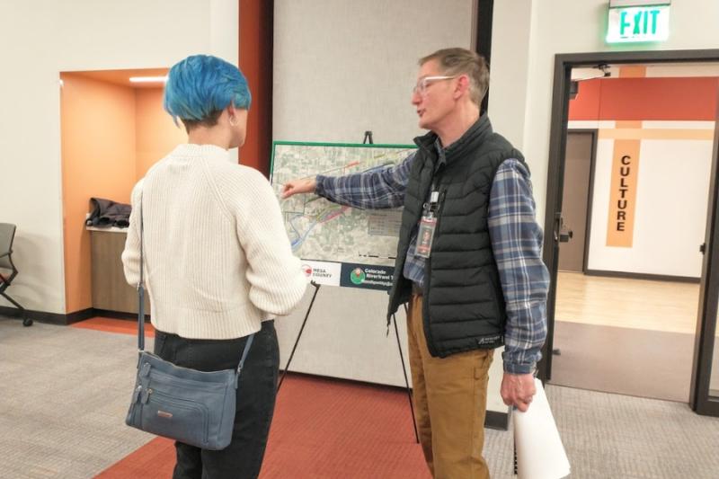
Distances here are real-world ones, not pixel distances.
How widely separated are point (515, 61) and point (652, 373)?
2.68m

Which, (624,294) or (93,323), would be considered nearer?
(93,323)

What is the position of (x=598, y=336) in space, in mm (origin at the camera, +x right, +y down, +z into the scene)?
(2185, 889, 4953)

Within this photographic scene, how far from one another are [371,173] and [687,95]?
6.83 metres

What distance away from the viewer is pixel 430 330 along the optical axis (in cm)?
158

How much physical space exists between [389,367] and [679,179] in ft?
19.4

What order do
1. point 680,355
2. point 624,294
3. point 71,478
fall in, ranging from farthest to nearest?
point 624,294, point 680,355, point 71,478

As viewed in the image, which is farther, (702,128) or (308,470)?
(702,128)

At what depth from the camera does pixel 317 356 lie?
139 inches

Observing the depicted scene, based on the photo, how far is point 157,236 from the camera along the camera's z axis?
131 centimetres

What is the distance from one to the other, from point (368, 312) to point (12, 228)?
10.8 ft

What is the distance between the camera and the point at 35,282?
4855 mm

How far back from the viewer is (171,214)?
1278 millimetres

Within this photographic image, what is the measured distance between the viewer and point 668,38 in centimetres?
316

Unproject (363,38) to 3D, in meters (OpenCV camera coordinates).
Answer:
(0.02, -1.20, 3.21)

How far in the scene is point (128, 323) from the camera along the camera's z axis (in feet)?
16.2

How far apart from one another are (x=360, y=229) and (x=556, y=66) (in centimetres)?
182

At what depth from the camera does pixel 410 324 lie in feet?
5.92

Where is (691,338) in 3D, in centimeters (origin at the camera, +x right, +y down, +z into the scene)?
(304, 90, 495)

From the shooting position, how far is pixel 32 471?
2438 millimetres

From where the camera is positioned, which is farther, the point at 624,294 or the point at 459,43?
the point at 624,294

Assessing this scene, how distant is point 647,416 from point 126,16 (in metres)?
4.71

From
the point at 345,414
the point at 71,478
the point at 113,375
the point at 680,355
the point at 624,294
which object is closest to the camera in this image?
the point at 71,478
